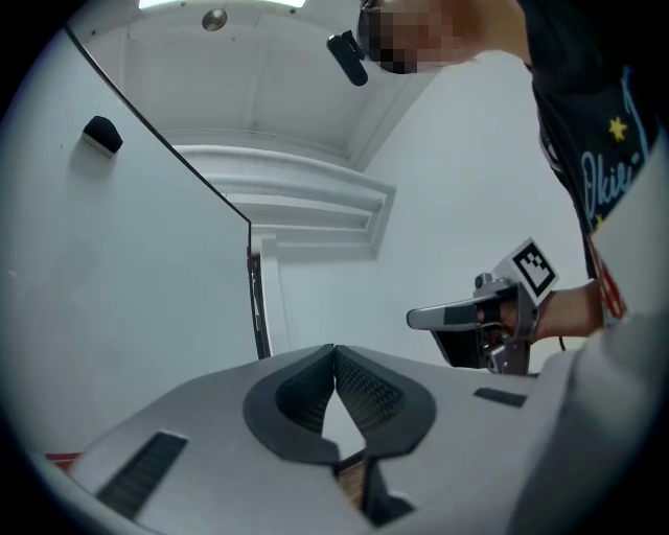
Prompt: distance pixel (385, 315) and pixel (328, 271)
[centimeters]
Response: ~63.9 centimeters.

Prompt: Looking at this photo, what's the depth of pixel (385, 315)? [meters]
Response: ~1.332 meters.

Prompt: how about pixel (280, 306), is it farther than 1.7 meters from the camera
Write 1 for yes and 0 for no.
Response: 0

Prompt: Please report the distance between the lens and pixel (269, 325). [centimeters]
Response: ~89.9 centimeters.

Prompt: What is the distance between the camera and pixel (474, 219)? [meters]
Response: ~0.681 meters.

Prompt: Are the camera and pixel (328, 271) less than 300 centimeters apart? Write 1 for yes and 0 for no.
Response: 1

